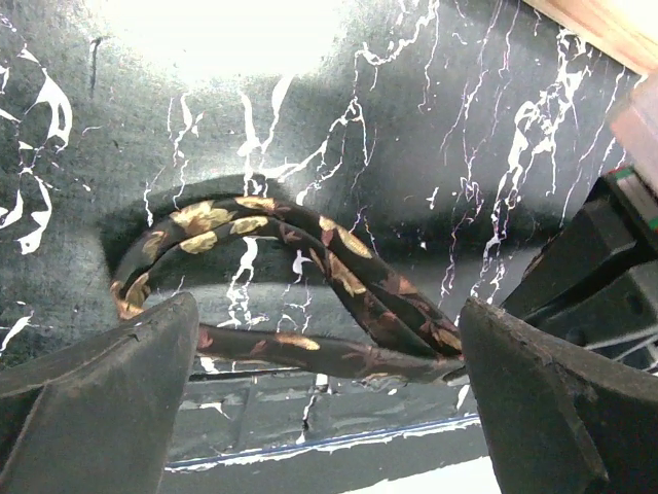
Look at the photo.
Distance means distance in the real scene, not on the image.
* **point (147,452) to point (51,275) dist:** 14 cm
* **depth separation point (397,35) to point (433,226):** 6 cm
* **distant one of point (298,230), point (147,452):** point (298,230)
